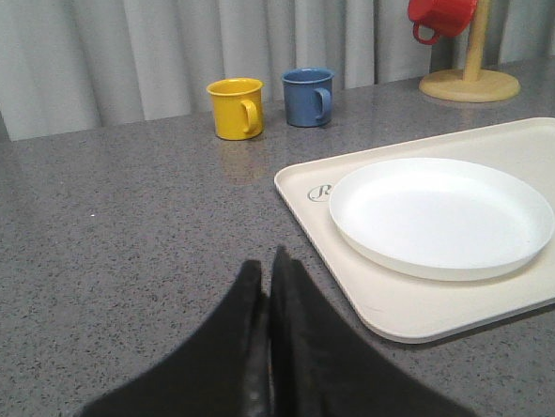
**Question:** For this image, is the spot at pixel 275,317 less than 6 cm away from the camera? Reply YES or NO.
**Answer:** NO

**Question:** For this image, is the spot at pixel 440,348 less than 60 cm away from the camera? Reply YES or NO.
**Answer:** YES

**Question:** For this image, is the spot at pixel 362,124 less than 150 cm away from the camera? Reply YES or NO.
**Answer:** YES

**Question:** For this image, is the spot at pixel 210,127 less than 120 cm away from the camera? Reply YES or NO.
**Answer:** YES

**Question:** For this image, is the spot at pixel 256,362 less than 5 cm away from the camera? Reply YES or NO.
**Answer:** NO

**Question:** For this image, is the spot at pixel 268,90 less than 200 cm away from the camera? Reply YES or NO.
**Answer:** YES

